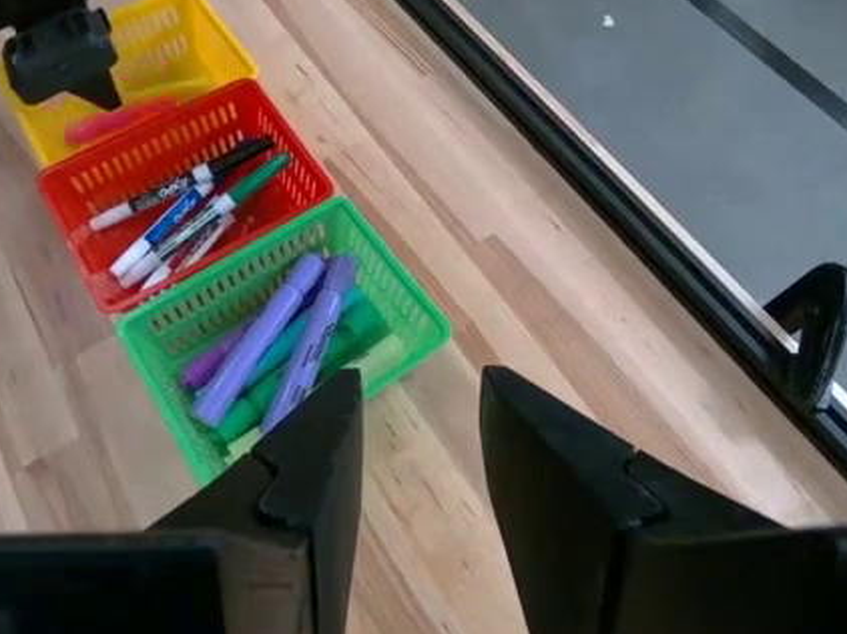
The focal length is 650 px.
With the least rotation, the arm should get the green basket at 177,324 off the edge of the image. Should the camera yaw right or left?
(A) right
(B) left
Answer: (A) right
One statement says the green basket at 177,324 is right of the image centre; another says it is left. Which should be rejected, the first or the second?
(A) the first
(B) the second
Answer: (A) the first
